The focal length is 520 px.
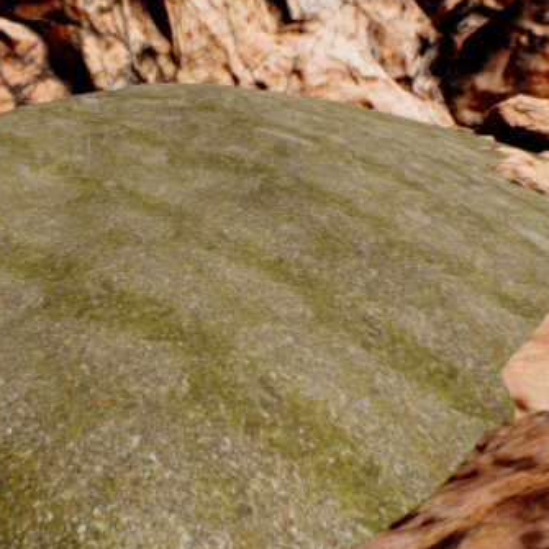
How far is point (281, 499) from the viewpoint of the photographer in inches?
209

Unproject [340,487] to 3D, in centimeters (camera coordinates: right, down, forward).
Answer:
(63, 218, 572)

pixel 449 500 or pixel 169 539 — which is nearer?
pixel 169 539

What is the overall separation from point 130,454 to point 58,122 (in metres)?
13.9

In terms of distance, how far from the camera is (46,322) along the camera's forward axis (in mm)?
7217

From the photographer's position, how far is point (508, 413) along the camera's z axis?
8252 millimetres

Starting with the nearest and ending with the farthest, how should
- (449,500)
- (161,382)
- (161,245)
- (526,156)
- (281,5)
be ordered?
(449,500) < (161,382) < (161,245) < (526,156) < (281,5)

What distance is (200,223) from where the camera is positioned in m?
10.8

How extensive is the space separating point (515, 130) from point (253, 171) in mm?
17076

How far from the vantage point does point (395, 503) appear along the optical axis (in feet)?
19.4

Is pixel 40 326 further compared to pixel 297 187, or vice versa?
pixel 297 187

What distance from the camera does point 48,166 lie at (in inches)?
506

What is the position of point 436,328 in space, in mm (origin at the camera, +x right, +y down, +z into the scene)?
(2599, 865, 9276)

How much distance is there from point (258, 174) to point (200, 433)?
28.4 ft

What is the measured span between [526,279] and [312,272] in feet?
15.2

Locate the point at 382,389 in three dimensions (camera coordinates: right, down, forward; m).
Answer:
(1.41, 1.55, 7.60)

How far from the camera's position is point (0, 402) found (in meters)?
5.74

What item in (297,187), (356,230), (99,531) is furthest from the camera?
(297,187)

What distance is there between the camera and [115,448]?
518 cm

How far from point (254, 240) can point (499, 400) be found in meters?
4.93

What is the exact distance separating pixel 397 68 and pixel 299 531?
1252 inches

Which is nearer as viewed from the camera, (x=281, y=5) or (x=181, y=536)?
(x=181, y=536)

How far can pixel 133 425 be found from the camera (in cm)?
546
